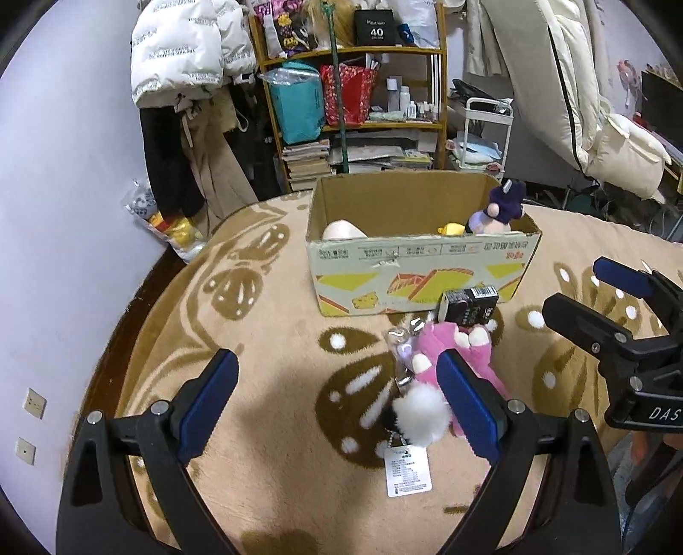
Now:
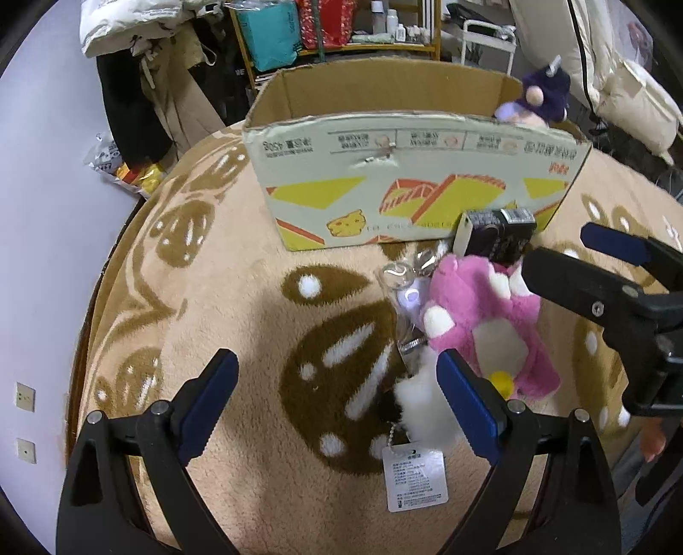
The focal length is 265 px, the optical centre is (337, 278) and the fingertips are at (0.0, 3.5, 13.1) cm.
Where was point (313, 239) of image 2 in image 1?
[342, 309]
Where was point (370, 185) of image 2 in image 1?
[381, 277]
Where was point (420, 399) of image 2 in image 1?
[410, 409]
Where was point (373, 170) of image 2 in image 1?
[383, 268]
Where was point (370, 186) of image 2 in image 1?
[381, 278]
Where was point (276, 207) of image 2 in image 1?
[320, 288]
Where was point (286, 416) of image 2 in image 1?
[318, 426]
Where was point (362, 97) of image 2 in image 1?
[378, 201]
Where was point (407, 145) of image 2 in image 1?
[404, 254]
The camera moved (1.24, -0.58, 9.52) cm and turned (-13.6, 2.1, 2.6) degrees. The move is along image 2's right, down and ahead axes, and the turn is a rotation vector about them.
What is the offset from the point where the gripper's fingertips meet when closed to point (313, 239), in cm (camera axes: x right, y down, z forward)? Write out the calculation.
Same point in image 1: (342, 309)
Lens distortion: small
With the camera's turn undone = (342, 309) rotated by (13.6, -2.1, -2.6) degrees = (332, 246)
Shift in x = 332 - 313 = 19 px
Pixels from centre = 332 - 337 = -5 px
Depth = (focal length * move right - pixels from centre * move ahead) / shift = (265 * 1.24 - (-5) * 9.52) / 19 = (328.6 - (-47.6)) / 19 = 376.2 / 19 = 19.8 cm
Right of the camera = (x - centre x) * depth / focal length = (313 - 337) * 19.8 / 265 = -1.8 cm
Down from the camera = (y - centre y) * depth / focal length = (239 - 278) * 19.8 / 265 = -2.9 cm
From the fingertips = (right, down, depth) - fingertips = (-1.8, -2.9, 19.8) - (0.0, 3.5, 13.1) = (-1.8, -6.4, 6.7) cm
Between the fingers? no
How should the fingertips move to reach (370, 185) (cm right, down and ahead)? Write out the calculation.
Same point in image 1: (381, 277)
Lens distortion: too large to triangulate
Depth ≈ 15.2 cm
Right of the camera ≈ 2.0 cm
Down from the camera ≈ -5.6 cm
From the fingertips = (right, down, depth) - fingertips = (2.0, -5.6, 15.2) - (0.0, 3.5, 13.1) = (2.0, -9.1, 2.1) cm
Between the fingers? no
